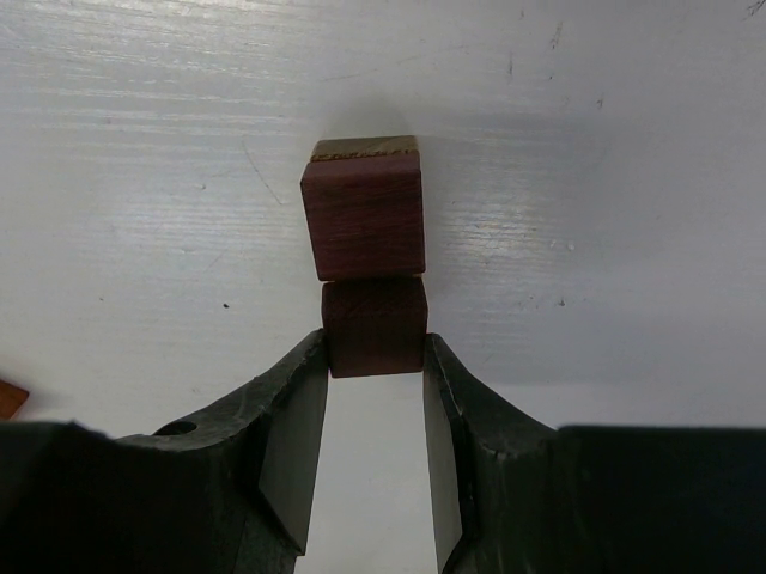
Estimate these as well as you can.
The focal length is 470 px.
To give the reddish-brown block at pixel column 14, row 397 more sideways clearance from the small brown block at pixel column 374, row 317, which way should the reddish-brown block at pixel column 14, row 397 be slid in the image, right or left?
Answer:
left
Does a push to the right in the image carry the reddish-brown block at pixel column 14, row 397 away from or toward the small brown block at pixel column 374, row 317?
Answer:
toward
